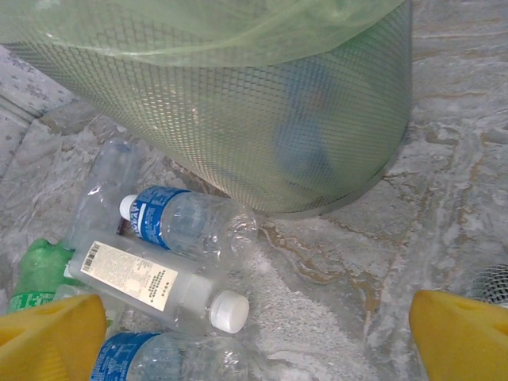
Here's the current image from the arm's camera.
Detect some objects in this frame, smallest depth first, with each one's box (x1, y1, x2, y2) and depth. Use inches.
1. green trash bag: [0, 0, 402, 67]; 4.1 in
2. black metal mesh object: [466, 264, 508, 304]; 6.8 in
3. black metal mesh object: [8, 1, 411, 213]; 7.2 in
4. clear plastic bottle: [90, 333, 248, 381]; 9.4 in
5. clear plastic bottle: [69, 231, 249, 335]; 9.7 in
6. clear plastic bottle: [120, 186, 257, 265]; 10.2 in
7. green plastic bottle: [8, 238, 82, 313]; 14.0 in
8. clear plastic bottle: [62, 138, 140, 249]; 15.3 in

